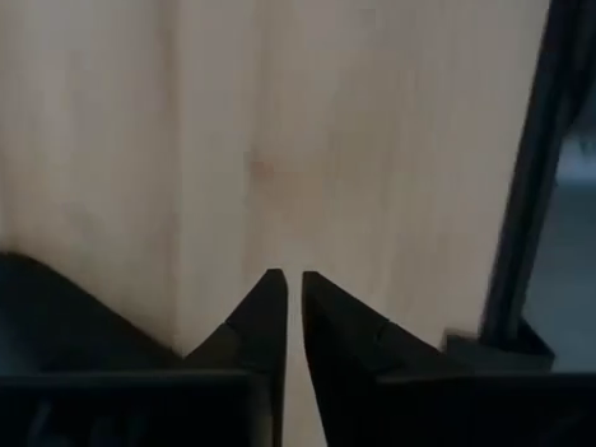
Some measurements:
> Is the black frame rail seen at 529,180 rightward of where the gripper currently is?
yes
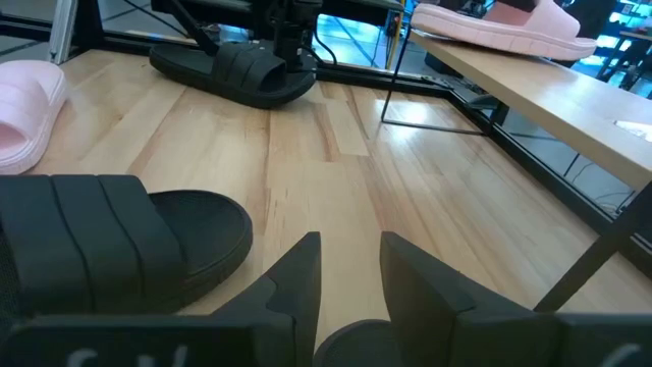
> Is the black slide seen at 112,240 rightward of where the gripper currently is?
no
